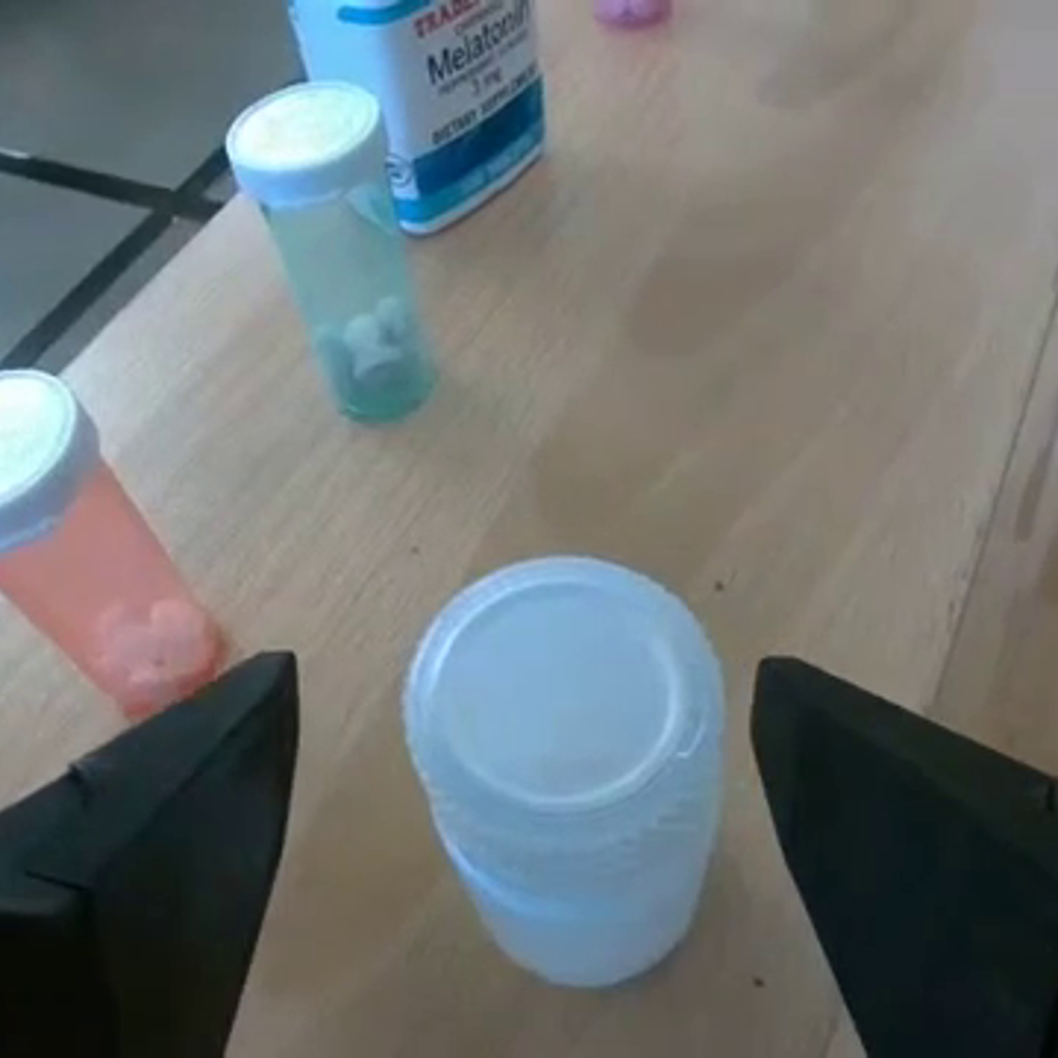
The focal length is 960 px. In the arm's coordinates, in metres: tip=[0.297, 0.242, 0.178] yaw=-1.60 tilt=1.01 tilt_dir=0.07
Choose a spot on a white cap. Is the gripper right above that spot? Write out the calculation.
White cap: pixel (562, 765)
Going straight down, the gripper lands at: (546, 703)
Gap right in the picture ≈ 0.002 m
Gap up in the picture ≈ -0.015 m
Picture right, in the arm's axes = (cos(yaw), sin(yaw)) = (cos(-1.60), sin(-1.60)) = (-0.029, -1.000)
Picture up, in the arm's axes = (-sin(yaw), cos(yaw)) = (1.000, -0.029)
Move = gap right * picture right + gap up * picture up = 0.002 * (-0.029, -1.000) + (-0.015) * (1.000, -0.029) = (-0.015, -0.002) m
Goal = tip + move = (0.297, 0.242) + (-0.015, -0.002) = (0.282, 0.240) m
Length of the move = sqrt((-0.015)^2 + (-0.002)^2) = 0.015 m
Lined up (within 0.02 m)? 0.015 < 0.02, so yes
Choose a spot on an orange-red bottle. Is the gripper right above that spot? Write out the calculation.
Orange-red bottle: pixel (57, 548)
Going straight down, the gripper lands at: (546, 703)
Gap right in the picture ≈ -0.065 m
Gap up in the picture ≈ 0.026 m
Picture right, in the arm's axes = (cos(yaw), sin(yaw)) = (cos(-1.60), sin(-1.60)) = (-0.029, -1.000)
Picture up, in the arm's axes = (-sin(yaw), cos(yaw)) = (1.000, -0.029)
Move = gap right * picture right + gap up * picture up = -0.065 * (-0.029, -1.000) + 0.026 * (1.000, -0.029) = (0.028, 0.064) m
Goal = tip + move = (0.297, 0.242) + (0.028, 0.064) = (0.325, 0.306) m
Length of the move = sqrt(0.028^2 + 0.064^2) = 0.070 m
Lined up (within 0.02 m)? 0.070 >= 0.02, so no
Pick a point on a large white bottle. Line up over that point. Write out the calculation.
Large white bottle: pixel (436, 107)
Going straight down, the gripper lands at: (546, 703)
Gap right in the picture ≈ -0.016 m
Gap up in the picture ≈ 0.151 m
Picture right, in the arm's axes = (cos(yaw), sin(yaw)) = (cos(-1.60), sin(-1.60)) = (-0.029, -1.000)
Picture up, in the arm's axes = (-sin(yaw), cos(yaw)) = (1.000, -0.029)
Move = gap right * picture right + gap up * picture up = -0.016 * (-0.029, -1.000) + 0.151 * (1.000, -0.029) = (0.151, 0.012) m
Goal = tip + move = (0.297, 0.242) + (0.151, 0.012) = (0.448, 0.254) m
Length of the move = sqrt(0.151^2 + 0.012^2) = 0.151 m
Already lined up (within 0.02 m)? 0.151 >= 0.02, so no
